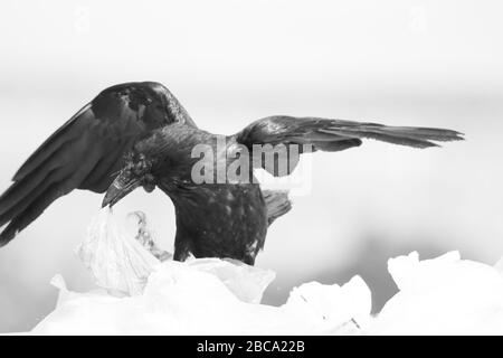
Input: The point at x=417, y=289 and the white plastic bag located at x=115, y=256: distance in meters? Reply in plain English.
Output: Just about 0.45 m.
Input: Depth of the white plastic bag located at x=115, y=256 from the viewer in meters? Reply in plain English.
Output: About 1.94 m from the camera.
Input: What distance is the point at x=41, y=154 from the camera at in meters? Reply in plain English.
Output: 2.15 m or so.
Input: What's the straight distance from the point at x=101, y=135 over to the point at x=41, y=154 in meters? Reply in plain English.
Output: Around 0.10 m, point to point.
Input: How far does the point at x=417, y=289 lie from the point of view of this shot in meters? Reply in plain English.
Output: Looks like 1.82 m.
Input: how far away is the point at x=101, y=135 from the camera in this shot
(Unit: meters) Reply in plain English.
Output: Close to 2.14 m.
